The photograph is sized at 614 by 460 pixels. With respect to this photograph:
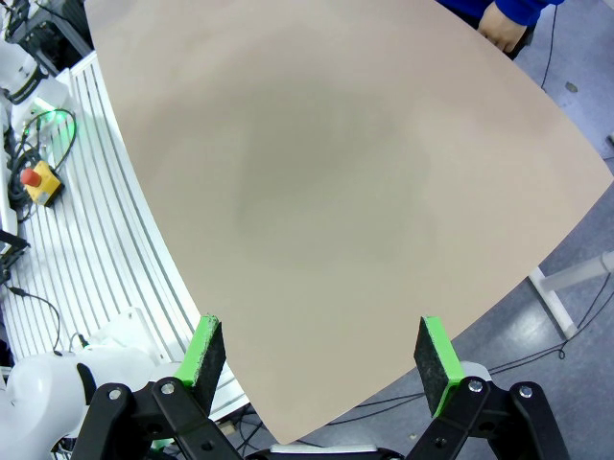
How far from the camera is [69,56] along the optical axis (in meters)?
1.65

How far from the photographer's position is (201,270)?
1.353ft

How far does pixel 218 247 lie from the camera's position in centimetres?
41.8

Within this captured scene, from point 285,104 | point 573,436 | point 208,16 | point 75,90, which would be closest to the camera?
point 285,104

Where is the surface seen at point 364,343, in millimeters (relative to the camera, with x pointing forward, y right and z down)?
(365, 61, 116)

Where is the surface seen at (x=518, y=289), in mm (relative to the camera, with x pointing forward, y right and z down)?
(1168, 817, 202)

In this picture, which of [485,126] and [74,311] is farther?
[74,311]

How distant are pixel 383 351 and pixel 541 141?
0.36 metres

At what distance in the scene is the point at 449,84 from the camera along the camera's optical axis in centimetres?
44.3

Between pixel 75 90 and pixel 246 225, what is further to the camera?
pixel 75 90

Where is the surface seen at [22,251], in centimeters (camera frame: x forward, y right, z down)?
(64.0, -70.0, 3.3)

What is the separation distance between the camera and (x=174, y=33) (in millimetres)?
555

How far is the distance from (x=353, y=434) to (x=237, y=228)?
105.2cm

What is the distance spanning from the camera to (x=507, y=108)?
0.42 meters

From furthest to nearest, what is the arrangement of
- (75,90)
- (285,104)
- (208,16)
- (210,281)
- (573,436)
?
(573,436), (75,90), (208,16), (285,104), (210,281)

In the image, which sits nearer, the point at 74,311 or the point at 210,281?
the point at 210,281

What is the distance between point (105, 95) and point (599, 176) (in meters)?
1.06

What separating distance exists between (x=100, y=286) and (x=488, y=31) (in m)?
0.91

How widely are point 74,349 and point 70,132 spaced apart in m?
0.55

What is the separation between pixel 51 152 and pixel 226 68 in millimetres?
591

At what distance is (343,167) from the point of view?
1.396ft

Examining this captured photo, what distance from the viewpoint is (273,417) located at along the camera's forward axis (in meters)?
0.35

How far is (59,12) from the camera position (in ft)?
4.04
